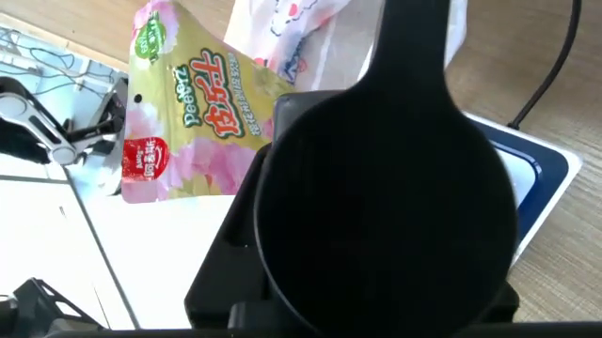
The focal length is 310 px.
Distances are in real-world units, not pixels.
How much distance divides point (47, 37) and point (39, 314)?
1.637ft

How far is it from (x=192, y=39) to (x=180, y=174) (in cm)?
12.0

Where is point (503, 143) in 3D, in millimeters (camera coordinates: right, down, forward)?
(137, -17, 206)

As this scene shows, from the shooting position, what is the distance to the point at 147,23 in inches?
10.79

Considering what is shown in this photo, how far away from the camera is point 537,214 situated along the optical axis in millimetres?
189

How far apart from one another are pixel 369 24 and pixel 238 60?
6.01 inches

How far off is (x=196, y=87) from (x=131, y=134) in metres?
0.065

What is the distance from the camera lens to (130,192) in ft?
0.785

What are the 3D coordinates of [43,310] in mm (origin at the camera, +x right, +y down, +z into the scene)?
(-467, 260, 559)

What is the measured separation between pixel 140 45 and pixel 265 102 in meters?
0.121

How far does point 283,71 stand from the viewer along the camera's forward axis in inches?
14.81

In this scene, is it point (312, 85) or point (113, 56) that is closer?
point (312, 85)

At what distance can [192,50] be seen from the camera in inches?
10.51

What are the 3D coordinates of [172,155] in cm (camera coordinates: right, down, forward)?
(-10.2, -1.0, 24.8)

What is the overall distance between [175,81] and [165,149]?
5.9 centimetres

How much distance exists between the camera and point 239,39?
34.8 centimetres

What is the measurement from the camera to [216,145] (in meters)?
0.259

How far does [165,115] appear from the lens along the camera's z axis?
0.832 ft

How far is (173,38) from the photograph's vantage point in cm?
26.3

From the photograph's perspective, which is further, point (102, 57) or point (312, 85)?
point (102, 57)
